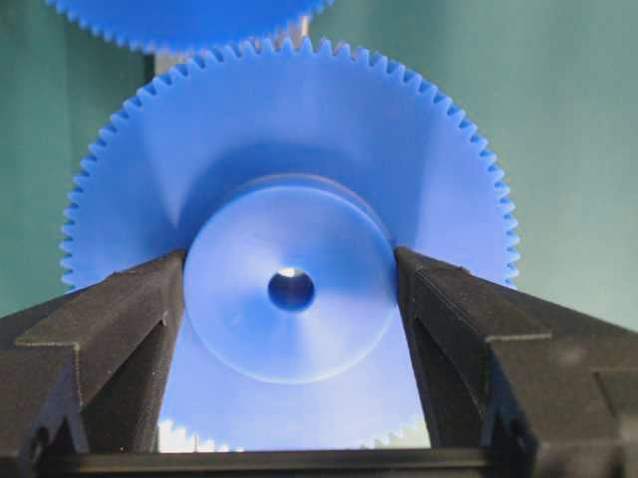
Where along the depth axis is the surface at [65, 334], counting from the camera (mm)? Digits only.
=> 101
Does the small gear located at [288, 198] fall at a range of less than 300 millimetres from the camera?
=> yep
Which is nearer in depth, the surface at [605, 40] or the surface at [489, 370]?
=> surface at [489, 370]
How far would I have to move to get from the small gear located at [288, 198] to the surface at [65, 334] in a straight line (mm)? Digits only.
=> 67
From this vantage point, how far off is the surface at [575, 360] (mm)? Digits only.
=> 92
Camera-to-surface at [633, 170] range (mm)? Digits only.
=> 295
Looking at this photo, what's the depth of the surface at [467, 230] (mm)? Digits only.
=> 174
Quick one: depth of the surface at [409, 407] (mm)? Digits only.
=> 181
